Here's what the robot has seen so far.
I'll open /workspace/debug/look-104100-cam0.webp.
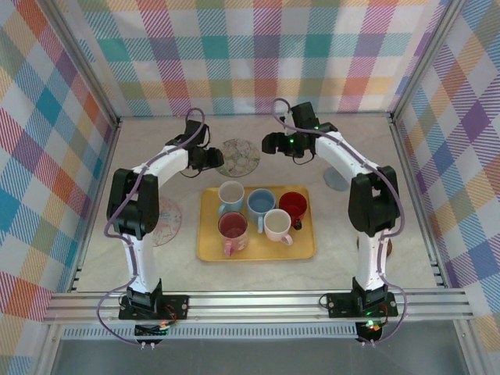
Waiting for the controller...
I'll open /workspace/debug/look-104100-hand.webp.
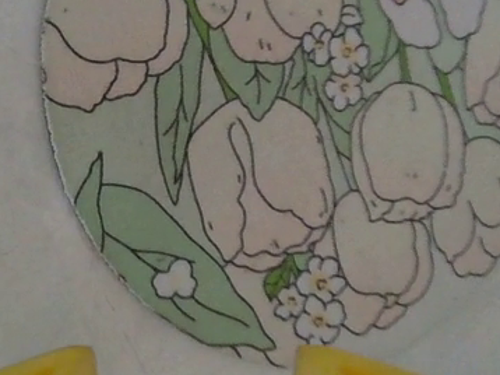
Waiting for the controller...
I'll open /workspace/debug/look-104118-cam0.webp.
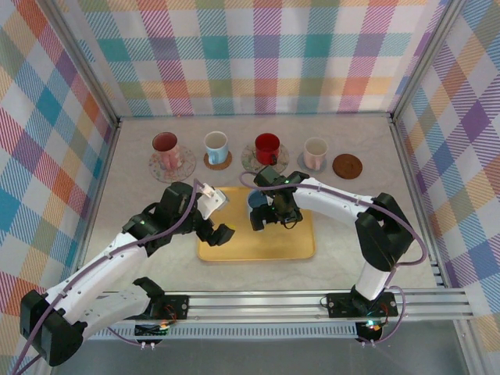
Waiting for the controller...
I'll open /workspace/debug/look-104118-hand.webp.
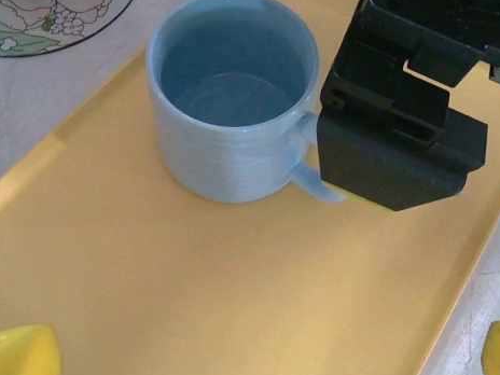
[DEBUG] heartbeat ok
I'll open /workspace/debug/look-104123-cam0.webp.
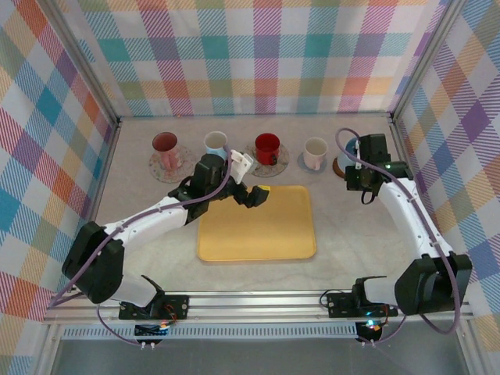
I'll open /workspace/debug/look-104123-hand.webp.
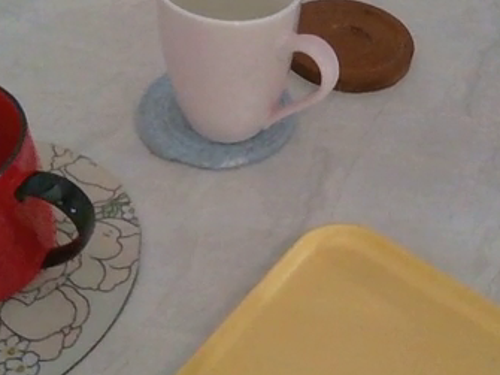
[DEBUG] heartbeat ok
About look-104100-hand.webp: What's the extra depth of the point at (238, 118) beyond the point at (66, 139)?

2.1 cm

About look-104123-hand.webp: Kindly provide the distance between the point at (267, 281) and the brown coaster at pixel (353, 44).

23.3 cm

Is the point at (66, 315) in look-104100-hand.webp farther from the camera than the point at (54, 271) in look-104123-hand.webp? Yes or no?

no

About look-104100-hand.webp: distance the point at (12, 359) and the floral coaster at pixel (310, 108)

10.9 cm

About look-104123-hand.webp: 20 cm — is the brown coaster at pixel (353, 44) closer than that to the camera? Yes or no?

no

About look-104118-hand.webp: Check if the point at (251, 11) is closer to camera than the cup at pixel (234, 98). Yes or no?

yes

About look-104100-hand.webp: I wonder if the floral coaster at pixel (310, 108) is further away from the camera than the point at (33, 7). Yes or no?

yes

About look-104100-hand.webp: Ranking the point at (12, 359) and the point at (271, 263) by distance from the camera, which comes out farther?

the point at (271, 263)

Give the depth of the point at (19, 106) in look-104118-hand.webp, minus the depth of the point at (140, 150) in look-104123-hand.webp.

-8.6 cm

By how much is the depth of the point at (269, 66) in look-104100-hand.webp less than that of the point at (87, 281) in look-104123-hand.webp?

16.2 cm

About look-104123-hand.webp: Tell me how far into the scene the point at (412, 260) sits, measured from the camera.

32.6 cm

